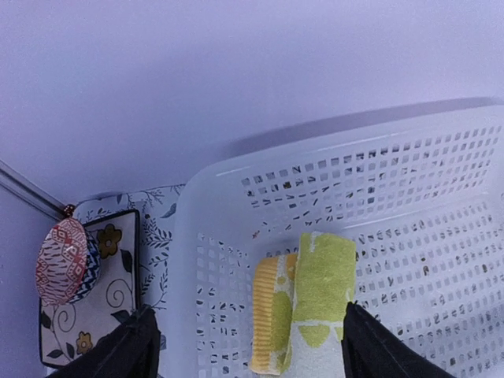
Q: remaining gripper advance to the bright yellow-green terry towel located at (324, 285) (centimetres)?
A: 7.3 centimetres.
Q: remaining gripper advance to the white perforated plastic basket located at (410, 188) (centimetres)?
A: 15.1 centimetres.
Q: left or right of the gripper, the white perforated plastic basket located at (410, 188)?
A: Right.
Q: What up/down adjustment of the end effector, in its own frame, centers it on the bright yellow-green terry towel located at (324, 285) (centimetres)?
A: Down by 5.9 centimetres.
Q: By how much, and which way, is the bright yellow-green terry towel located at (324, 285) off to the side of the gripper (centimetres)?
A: Right by 5.5 centimetres.
